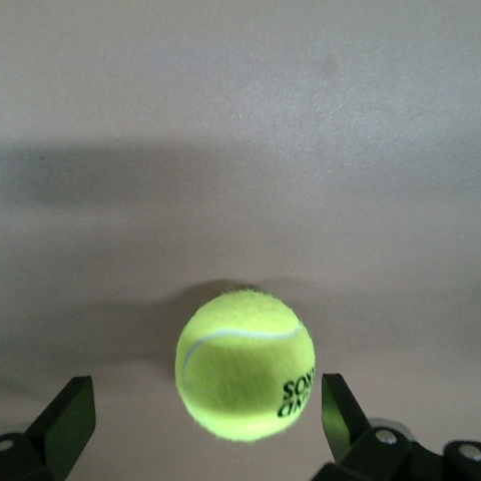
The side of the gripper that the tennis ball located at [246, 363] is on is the right.
